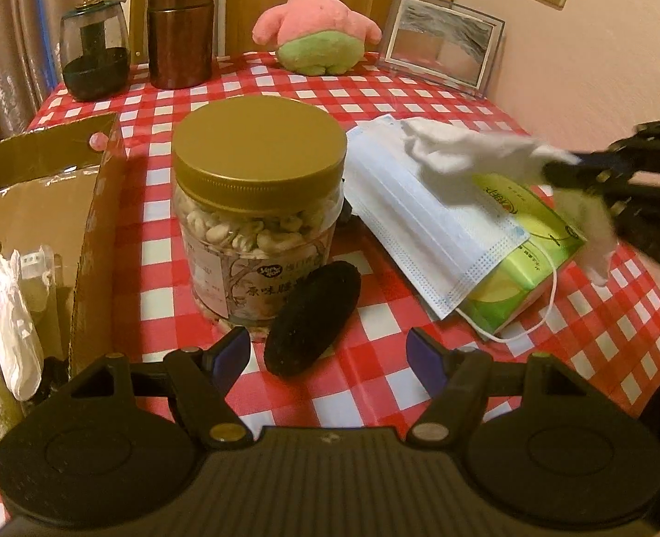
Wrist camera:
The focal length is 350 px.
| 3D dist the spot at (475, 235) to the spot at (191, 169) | 18 cm |
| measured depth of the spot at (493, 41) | 50 cm |
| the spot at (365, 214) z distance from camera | 28 cm |
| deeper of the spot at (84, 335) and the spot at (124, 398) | The spot at (84, 335) |
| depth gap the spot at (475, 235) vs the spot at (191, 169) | 8 cm |
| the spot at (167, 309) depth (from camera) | 24 cm |
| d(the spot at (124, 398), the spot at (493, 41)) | 72 cm |
